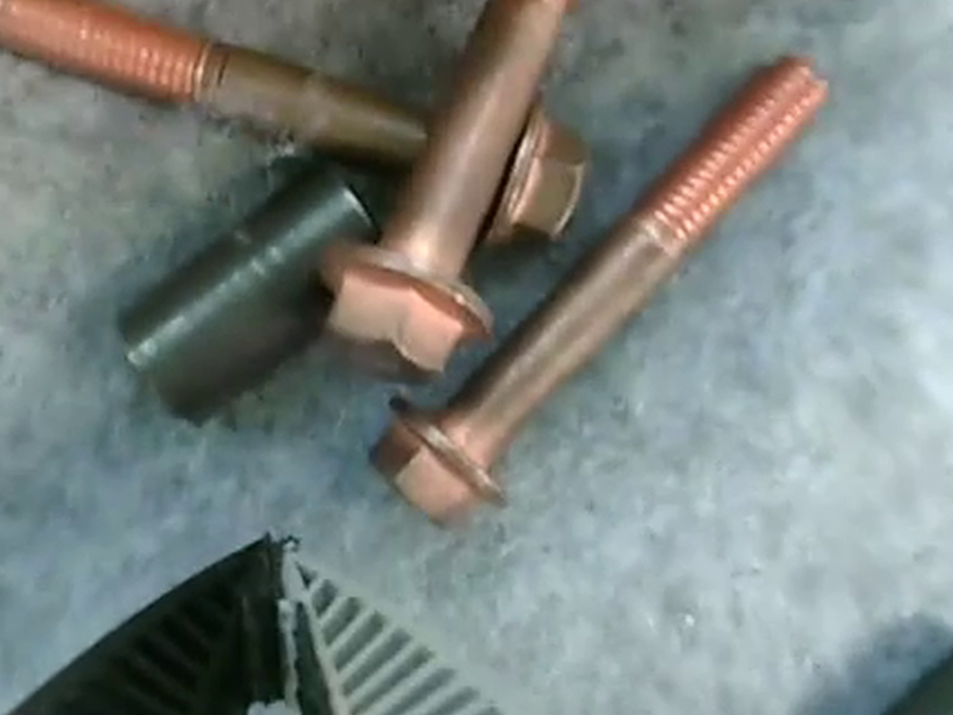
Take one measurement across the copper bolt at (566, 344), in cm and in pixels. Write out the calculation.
Actual size ≈ 7.2 cm
Endpoints: (401, 493), (803, 131)
Size in pixels = √((803 − 401)² + (493 − 131)²) = 541 px
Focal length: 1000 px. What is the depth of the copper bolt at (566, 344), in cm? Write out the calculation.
Distance from the camera = focal length × actual size / size in pixels = 1000 × 7.2 / 541 = 13.3 cm
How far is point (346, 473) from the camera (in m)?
0.14
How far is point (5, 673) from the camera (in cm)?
14.5
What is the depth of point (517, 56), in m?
0.12
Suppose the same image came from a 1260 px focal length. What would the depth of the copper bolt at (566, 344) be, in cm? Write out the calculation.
Distance from the camera = focal length × actual size / size in pixels = 1260 × 7.2 / 541 = 16.8 cm
